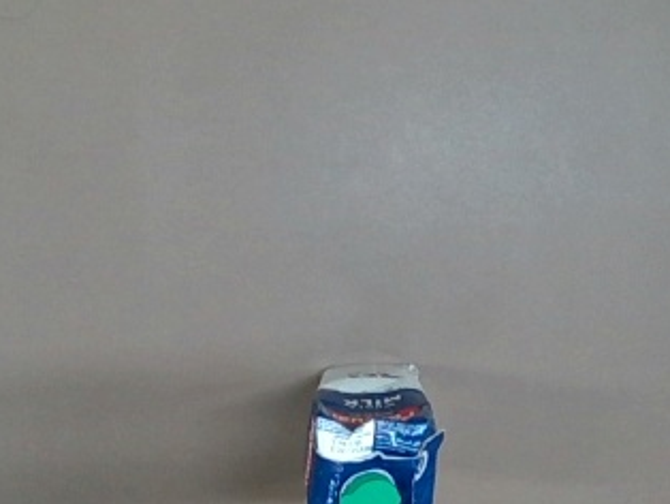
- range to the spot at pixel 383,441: 44.2 centimetres
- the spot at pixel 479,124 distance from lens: 63.5 centimetres
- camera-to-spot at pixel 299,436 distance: 63.9 centimetres
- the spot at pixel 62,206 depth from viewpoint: 63.5 centimetres
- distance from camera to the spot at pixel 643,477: 64.0 centimetres
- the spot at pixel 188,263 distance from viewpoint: 63.7 centimetres
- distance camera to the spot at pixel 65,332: 63.7 centimetres
